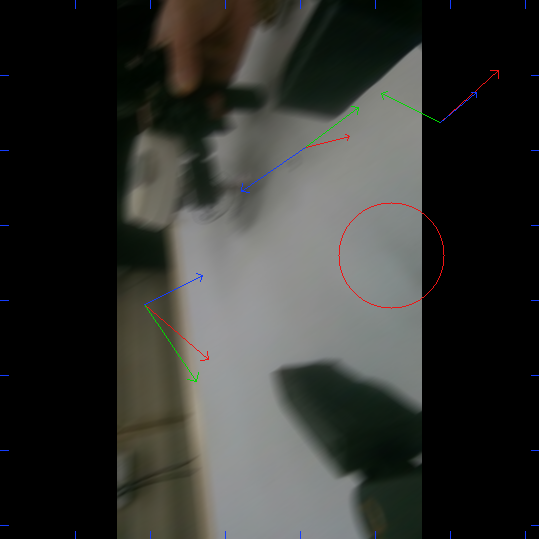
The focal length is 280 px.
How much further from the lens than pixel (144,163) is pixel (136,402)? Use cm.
107.0

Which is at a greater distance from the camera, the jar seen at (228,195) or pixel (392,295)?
jar seen at (228,195)

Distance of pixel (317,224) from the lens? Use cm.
21.1

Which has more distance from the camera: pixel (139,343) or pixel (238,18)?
pixel (139,343)

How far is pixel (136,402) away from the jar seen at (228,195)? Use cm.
136.4

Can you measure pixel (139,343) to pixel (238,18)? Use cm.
152.8

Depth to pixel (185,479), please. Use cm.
117.4

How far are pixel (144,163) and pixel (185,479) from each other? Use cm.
140.1

